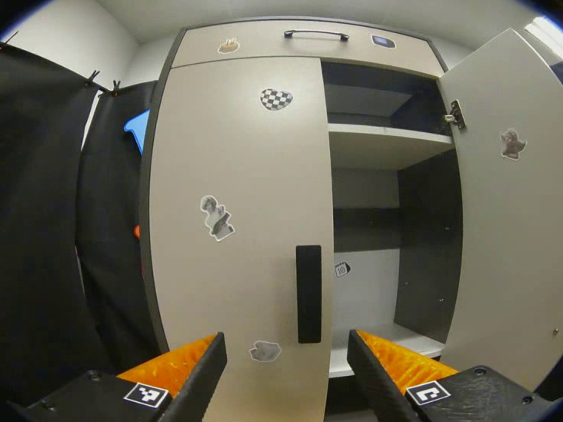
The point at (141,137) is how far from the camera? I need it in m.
The distance from the camera to the point at (141,137) is 0.789m.
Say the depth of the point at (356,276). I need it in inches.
The distance between the lens and the point at (356,276) is 23.0in.
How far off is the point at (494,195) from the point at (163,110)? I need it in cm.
The direct distance between the point at (163,110) and the point at (494,195) works out to 48.4cm.
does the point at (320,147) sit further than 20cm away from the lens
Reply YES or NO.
YES
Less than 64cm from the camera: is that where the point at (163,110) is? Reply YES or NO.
YES
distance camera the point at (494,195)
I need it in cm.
From where the picture was taken, the point at (494,195) is about 23.8cm away.
